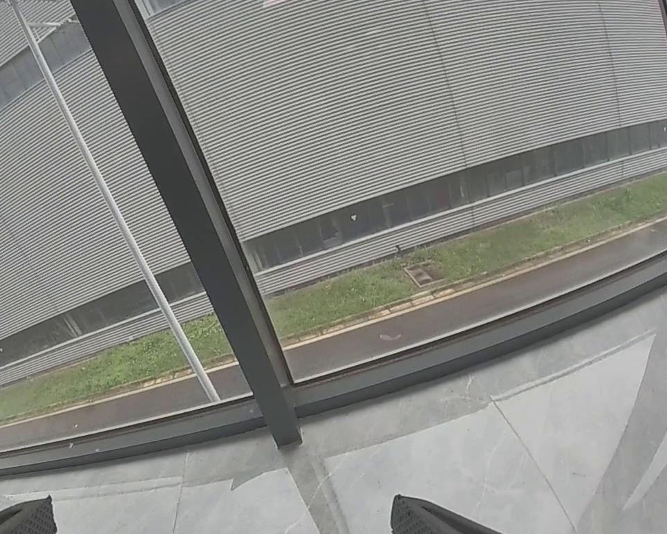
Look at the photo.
Prompt: If I'm looking through this camera, how far away is pixel (x=265, y=444)?
a: 301.7 cm b: 157.7 cm c: 43.1 cm d: 82.4 cm
Response: d

Prompt: If I'm looking through this camera, how far away is pixel (x=121, y=75)?
a: 48.8 cm b: 72.5 cm
Response: a

Prompt: If I'm looking through this camera, how far away is pixel (x=40, y=319)?
a: 6.8 cm b: 67.7 cm c: 14.6 cm d: 31.4 cm
Response: b

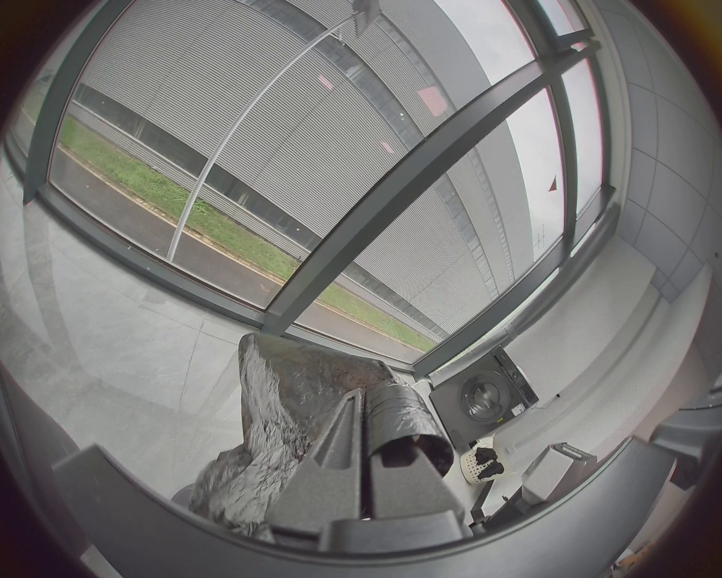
Prompt: If I'm looking through this camera, how far away is pixel (x=257, y=269)?
a: 296.0 cm b: 150.7 cm c: 39.1 cm d: 76.8 cm
Response: d

Prompt: If I'm looking through this camera, how far away is pixel (x=207, y=293)?
a: 156.1 cm b: 71.7 cm c: 32.9 cm d: 15.1 cm
Response: b

Prompt: If I'm looking through this camera, how far away is pixel (x=286, y=298)?
a: 41.7 cm b: 21.4 cm c: 81.2 cm
Response: c

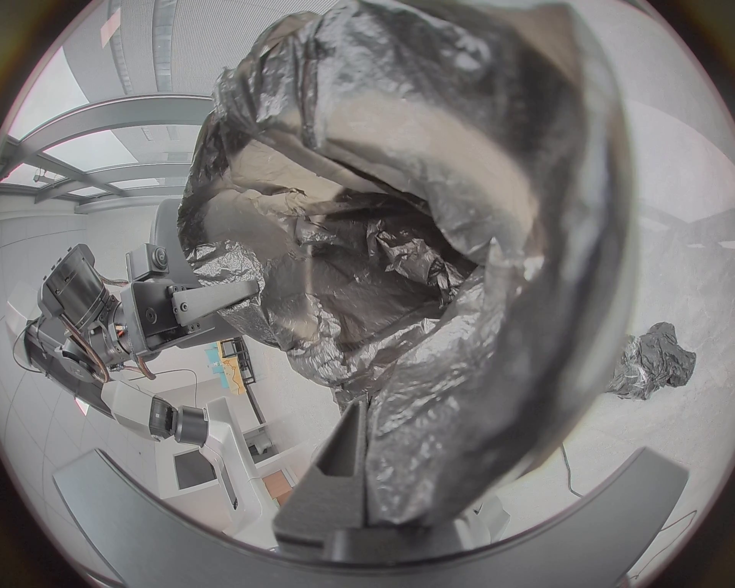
Prompt: If I'm looking through this camera, how far away is pixel (x=219, y=438)?
a: 54.6 cm b: 27.8 cm c: 107.4 cm d: 14.1 cm
Response: b

Prompt: If I'm looking through this camera, how far away is pixel (x=220, y=293)?
a: 5.8 cm b: 8.7 cm c: 13.0 cm d: 3.9 cm
Response: c

Prompt: If I'm looking through this camera, how far away is pixel (x=187, y=296)?
a: 11.5 cm b: 5.6 cm c: 23.6 cm d: 2.7 cm
Response: a

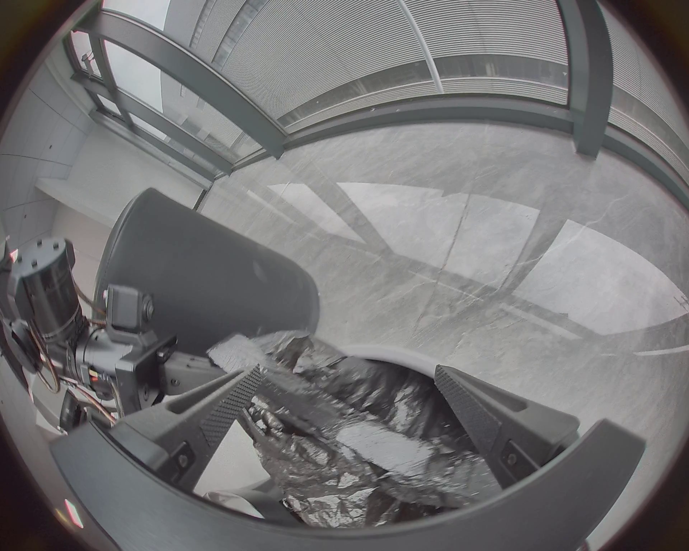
Prompt: If I'm looking through this camera, how far away is pixel (x=401, y=299)?
a: 36.9 cm b: 54.1 cm c: 17.2 cm d: 25.2 cm
Response: a

Prompt: If I'm looking through this camera, how far away is pixel (x=493, y=215)?
a: 56.8 cm b: 30.9 cm c: 16.8 cm d: 104.4 cm
Response: b

Prompt: If I'm looking through this camera, how far away is pixel (x=213, y=332)?
a: 13.2 cm b: 24.7 cm
Response: b

